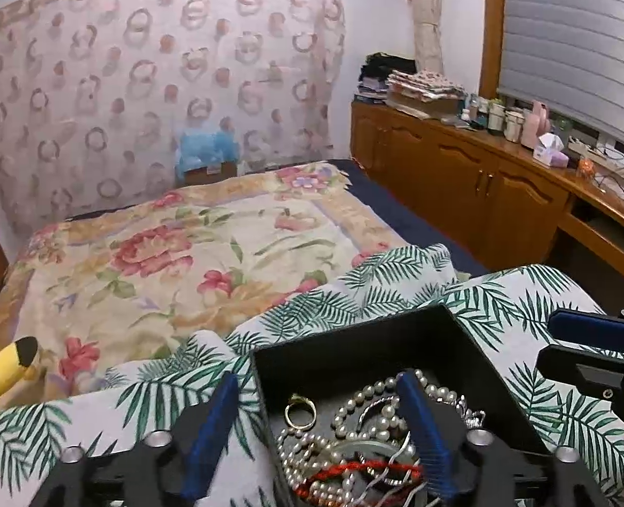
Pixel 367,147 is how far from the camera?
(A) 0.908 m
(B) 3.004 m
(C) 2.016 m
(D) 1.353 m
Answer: (C) 2.016 m
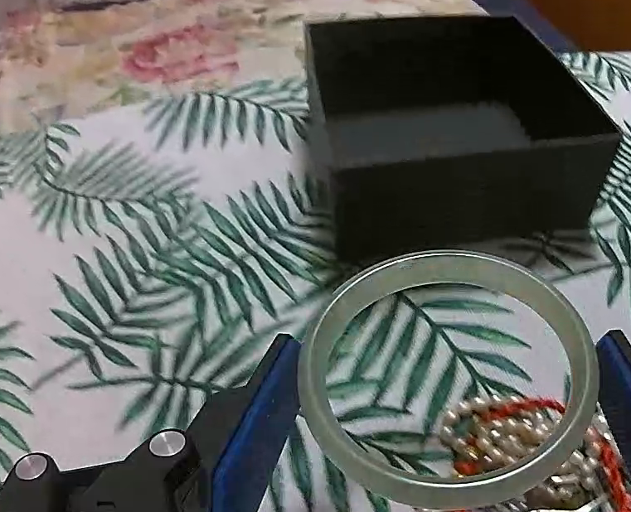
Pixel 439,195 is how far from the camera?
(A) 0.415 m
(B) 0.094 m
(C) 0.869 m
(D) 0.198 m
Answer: (D) 0.198 m
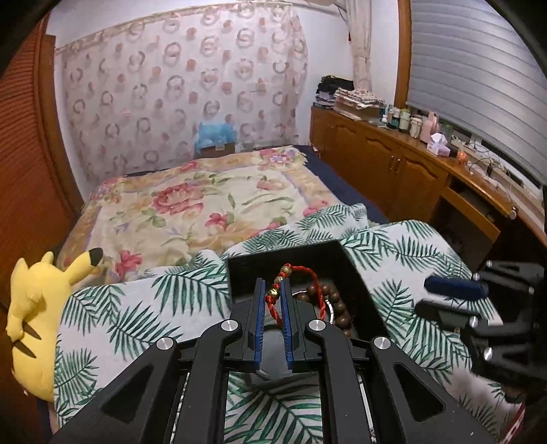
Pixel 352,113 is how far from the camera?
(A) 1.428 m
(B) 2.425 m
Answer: (A) 1.428 m
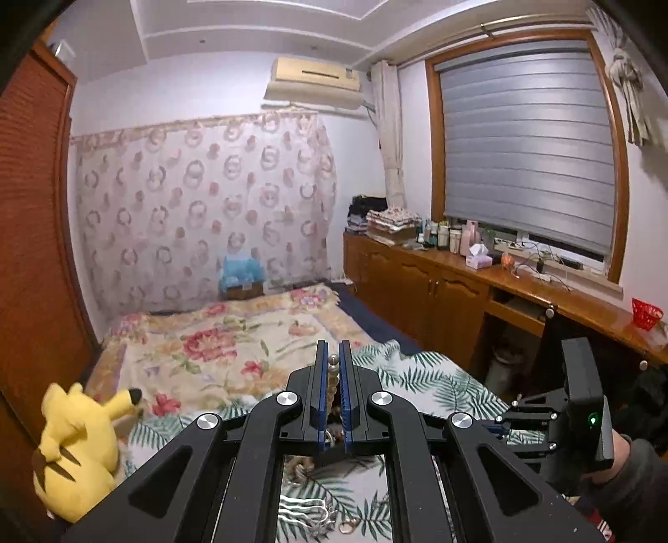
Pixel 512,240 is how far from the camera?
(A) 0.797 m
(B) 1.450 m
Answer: (B) 1.450 m
